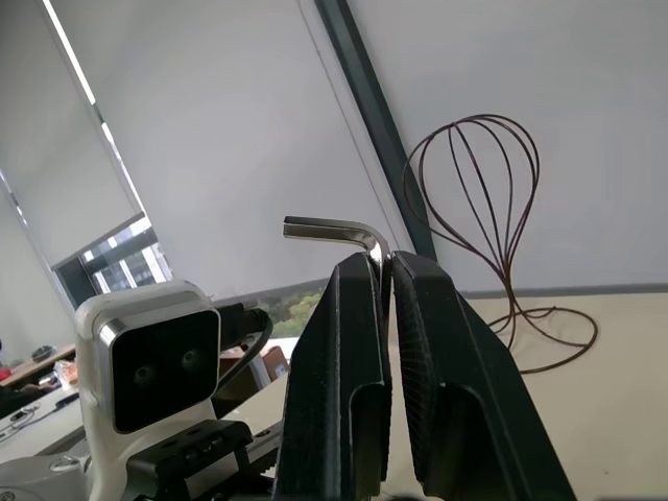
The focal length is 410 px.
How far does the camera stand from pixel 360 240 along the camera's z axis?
4.14 inches

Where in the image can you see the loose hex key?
[327,227]

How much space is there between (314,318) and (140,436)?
0.409 ft

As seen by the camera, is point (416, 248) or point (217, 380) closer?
point (217, 380)

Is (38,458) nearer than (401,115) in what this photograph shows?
Yes

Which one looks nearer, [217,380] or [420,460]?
[420,460]

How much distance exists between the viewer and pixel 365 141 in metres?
0.824

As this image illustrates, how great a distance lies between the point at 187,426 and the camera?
16.8cm

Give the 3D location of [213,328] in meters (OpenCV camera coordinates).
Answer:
(-0.044, 0.030, 0.156)

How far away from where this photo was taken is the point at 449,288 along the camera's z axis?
0.077 meters

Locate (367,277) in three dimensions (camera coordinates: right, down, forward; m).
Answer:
(0.008, 0.006, 0.081)

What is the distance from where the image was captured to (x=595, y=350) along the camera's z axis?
0.417 metres

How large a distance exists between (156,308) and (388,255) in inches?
3.50

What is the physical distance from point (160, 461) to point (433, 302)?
12.3 centimetres

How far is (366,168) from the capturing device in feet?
2.793

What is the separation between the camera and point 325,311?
74 millimetres

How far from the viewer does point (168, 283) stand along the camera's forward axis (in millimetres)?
160

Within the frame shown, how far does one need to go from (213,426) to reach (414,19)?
0.718 metres
